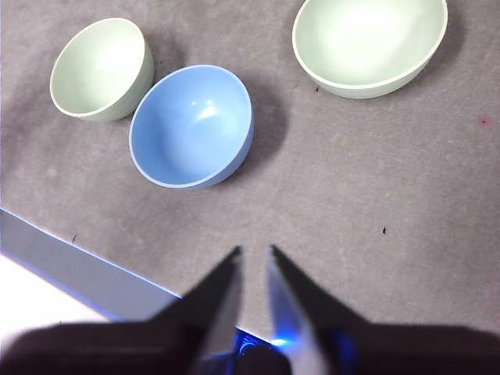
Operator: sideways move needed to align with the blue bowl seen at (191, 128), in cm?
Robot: left: 7.5 cm
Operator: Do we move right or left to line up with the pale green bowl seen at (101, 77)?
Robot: left
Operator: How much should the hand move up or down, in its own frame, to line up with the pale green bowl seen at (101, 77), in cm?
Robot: up: 3.6 cm
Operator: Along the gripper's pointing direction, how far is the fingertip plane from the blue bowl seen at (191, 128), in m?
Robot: about 0.298 m
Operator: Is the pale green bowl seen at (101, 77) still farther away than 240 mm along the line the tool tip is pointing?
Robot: yes
